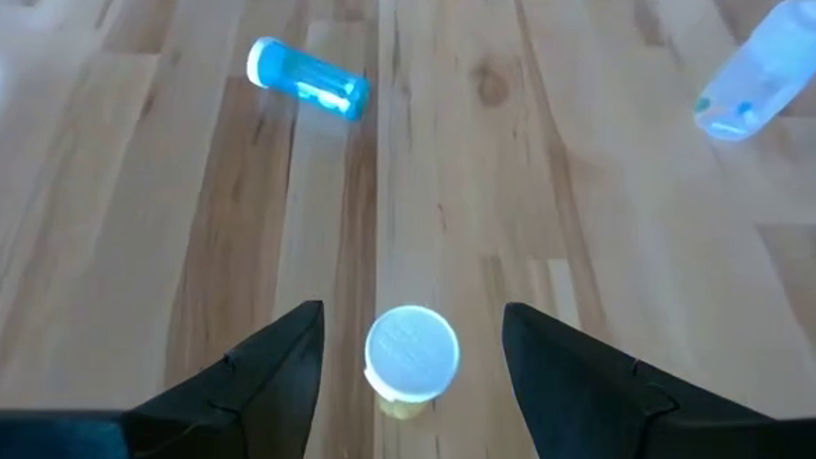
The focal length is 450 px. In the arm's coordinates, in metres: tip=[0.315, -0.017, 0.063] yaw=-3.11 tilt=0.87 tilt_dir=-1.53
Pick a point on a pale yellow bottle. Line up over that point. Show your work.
Pale yellow bottle: pixel (413, 352)
Spot straight below the gripper: (418, 344)
Gap right in the image ≈ -0.001 m
Gap up in the image ≈ -0.002 m
Image right, in the arm's axes = (cos(yaw), sin(yaw)) = (cos(-3.11), sin(-3.11)) = (-1.000, -0.032)
Image up, in the arm's axes = (-sin(yaw), cos(yaw)) = (0.032, -1.000)
Move = gap right × image right + gap up × image up = -0.001 × (-1.000, -0.032) + (-0.002) × (0.032, -1.000) = (0.001, 0.002) m
Goal = tip + move = (0.315, -0.017) + (0.001, 0.002) = (0.316, -0.015) m
Length of the move = √(0.001² + 0.002²) = 0.002 m
Lined up before moving (within 0.02 m)? 0.002 < 0.02, so yes
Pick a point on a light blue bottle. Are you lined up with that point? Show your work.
Light blue bottle: pixel (284, 68)
Spot straight below the gripper: (418, 344)
Gap right in the image ≈ -0.063 m
Gap up in the image ≈ 0.163 m
Image right, in the arm's axes = (cos(yaw), sin(yaw)) = (cos(-3.11), sin(-3.11)) = (-1.000, -0.032)
Image up, in the arm's axes = (-sin(yaw), cos(yaw)) = (0.032, -1.000)
Move = gap right × image right + gap up × image up = -0.063 × (-1.000, -0.032) + 0.163 × (0.032, -1.000) = (0.068, -0.161) m
Goal = tip + move = (0.315, -0.017) + (0.068, -0.161) = (0.383, -0.178) m
Length of the move = √(0.068² + (-0.161)²) = 0.175 m
Lined up (within 0.02 m)? 0.175 ≥ 0.02, so no
